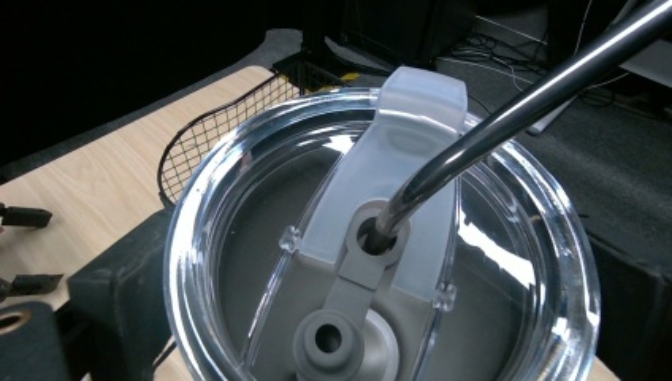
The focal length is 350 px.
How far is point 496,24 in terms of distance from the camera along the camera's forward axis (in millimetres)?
1939

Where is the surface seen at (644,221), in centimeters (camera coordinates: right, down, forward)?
(112.3, 11.4, 124.4)

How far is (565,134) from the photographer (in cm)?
151.3

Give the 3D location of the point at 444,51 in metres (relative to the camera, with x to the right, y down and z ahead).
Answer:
(0.572, -0.726, 1.799)

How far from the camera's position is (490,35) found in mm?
1970

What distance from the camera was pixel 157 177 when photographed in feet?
1.070

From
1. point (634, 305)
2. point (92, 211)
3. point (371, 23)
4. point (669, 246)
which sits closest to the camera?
point (634, 305)

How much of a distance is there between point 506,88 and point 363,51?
73.6cm

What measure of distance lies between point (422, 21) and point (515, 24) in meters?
0.712

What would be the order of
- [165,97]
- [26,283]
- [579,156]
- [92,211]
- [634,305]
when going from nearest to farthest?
[634,305] < [26,283] < [92,211] < [165,97] < [579,156]

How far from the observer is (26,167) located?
77.8cm

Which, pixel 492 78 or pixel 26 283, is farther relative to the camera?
pixel 492 78

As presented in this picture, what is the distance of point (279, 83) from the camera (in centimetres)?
61.8

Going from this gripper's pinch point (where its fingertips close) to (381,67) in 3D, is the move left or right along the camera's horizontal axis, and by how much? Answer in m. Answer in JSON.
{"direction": "right", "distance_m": 0.221}

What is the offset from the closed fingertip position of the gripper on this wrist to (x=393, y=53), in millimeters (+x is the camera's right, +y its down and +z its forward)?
(283, -690, 1605)

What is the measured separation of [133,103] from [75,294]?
1.092m

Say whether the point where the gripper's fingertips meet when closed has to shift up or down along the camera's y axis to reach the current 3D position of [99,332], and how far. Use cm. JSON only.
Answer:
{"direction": "down", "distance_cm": 1.6}

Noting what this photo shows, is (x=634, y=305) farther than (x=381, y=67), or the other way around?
(x=381, y=67)

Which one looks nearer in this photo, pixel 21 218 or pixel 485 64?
pixel 21 218

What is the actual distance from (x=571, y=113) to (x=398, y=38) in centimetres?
89.0

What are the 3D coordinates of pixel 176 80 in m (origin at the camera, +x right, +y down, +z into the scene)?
(-0.496, -0.344, 1.072)

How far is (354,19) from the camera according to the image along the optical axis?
1.741 meters

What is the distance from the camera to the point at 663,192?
1335mm

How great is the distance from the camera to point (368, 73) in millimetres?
1657

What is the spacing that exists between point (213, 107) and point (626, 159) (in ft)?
5.491

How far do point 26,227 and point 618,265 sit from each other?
0.557m

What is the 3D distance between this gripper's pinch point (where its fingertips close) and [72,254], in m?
0.433
